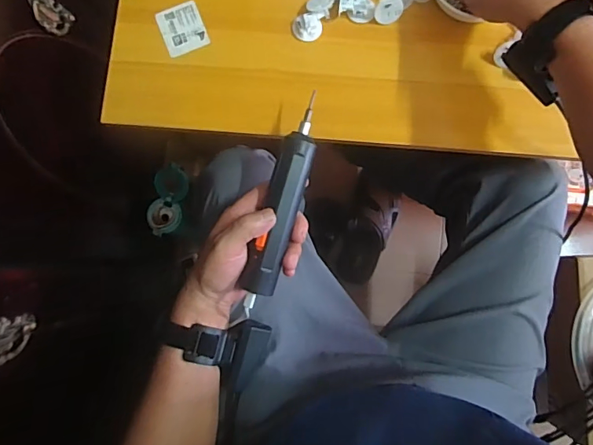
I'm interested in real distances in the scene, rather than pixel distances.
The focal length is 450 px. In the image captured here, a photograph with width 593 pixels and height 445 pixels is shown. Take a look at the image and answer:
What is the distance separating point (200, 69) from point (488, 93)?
33.0 cm

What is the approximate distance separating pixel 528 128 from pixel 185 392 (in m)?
0.46

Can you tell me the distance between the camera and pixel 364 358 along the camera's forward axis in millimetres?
544

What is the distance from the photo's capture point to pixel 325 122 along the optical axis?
505 mm

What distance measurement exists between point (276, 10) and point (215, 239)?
0.931 ft

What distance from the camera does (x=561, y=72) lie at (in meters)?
0.36

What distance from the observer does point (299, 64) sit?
0.51 meters

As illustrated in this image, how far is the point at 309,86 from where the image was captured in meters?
0.51

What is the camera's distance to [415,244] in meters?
1.00

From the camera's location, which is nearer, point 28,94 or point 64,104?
point 28,94

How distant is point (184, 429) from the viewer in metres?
0.44

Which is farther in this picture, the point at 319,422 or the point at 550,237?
the point at 550,237

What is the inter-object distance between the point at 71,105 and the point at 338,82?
0.34 meters

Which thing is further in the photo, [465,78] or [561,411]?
[561,411]

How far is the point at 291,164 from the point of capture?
17.50 inches

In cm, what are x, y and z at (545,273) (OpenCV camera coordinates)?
(31.3, 6.4, 55.1)

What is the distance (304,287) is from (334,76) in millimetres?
248

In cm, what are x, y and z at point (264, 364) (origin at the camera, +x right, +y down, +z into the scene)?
(-3.4, 15.3, 49.7)

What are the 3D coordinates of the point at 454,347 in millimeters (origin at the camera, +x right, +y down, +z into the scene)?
(198, 156, 559)

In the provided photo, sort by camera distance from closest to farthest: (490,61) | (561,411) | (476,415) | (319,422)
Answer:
(476,415)
(319,422)
(490,61)
(561,411)

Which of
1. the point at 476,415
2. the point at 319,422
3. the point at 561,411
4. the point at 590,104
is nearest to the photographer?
the point at 590,104

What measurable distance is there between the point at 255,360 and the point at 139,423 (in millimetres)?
122

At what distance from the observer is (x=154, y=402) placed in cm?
43.7
